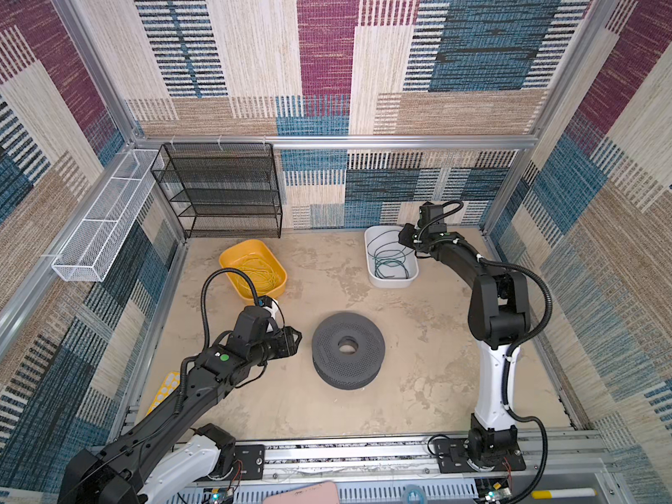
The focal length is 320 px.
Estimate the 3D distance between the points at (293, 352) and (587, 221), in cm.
80.1
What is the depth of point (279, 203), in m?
1.135
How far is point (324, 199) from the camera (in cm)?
117.5
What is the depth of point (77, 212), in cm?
73.0
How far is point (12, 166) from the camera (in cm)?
58.4
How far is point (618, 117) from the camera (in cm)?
71.5
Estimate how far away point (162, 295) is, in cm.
110.6
